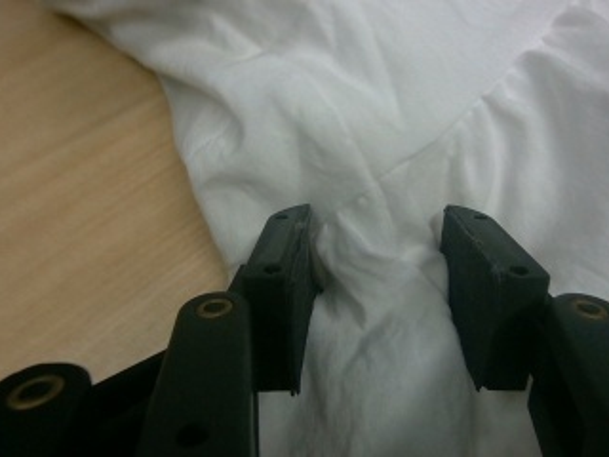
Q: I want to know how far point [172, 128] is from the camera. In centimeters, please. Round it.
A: 14 centimeters
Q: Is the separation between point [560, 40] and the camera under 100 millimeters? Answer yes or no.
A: no
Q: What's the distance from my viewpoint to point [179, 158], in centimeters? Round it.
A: 13 centimeters
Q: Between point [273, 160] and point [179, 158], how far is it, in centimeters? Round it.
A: 4 centimeters
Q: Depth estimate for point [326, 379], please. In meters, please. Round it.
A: 0.09 meters
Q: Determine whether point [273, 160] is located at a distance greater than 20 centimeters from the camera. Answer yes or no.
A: no
